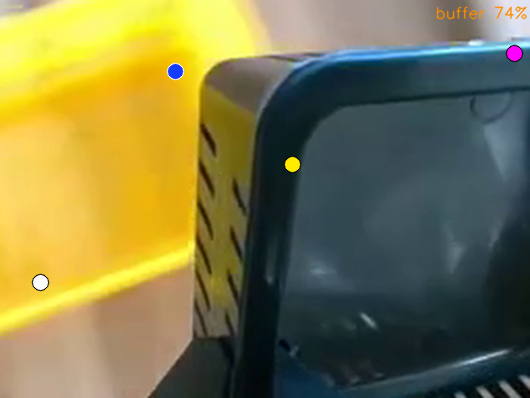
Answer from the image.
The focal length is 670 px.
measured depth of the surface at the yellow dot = 82 mm
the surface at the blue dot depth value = 330 mm
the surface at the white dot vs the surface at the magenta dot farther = the surface at the white dot
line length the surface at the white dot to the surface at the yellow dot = 240 mm
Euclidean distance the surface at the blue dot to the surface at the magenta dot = 253 mm
